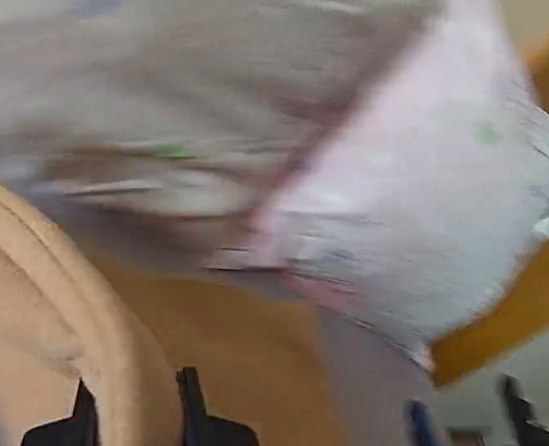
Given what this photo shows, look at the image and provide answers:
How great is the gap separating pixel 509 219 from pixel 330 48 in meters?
0.34

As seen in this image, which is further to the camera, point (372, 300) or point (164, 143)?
point (372, 300)

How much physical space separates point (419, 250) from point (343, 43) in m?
0.27

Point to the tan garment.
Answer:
[12,251]

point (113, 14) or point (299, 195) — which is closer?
point (113, 14)

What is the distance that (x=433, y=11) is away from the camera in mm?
405

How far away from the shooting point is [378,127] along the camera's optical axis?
0.46 m

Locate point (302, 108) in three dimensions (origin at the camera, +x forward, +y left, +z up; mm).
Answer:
(384, -23, 87)

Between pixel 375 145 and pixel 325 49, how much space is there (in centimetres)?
14.2

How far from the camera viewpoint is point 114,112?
283mm

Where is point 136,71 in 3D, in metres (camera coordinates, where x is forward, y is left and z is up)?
(0.271, 0.074, 0.087)

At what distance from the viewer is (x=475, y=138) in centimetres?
48.1

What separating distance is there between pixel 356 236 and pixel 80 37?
33.4 cm

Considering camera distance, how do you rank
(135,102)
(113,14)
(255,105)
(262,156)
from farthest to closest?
(262,156), (255,105), (135,102), (113,14)

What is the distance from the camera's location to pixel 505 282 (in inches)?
25.96

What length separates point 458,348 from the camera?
1.82 meters

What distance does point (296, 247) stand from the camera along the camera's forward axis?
1.647ft

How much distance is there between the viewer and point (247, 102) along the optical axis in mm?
341
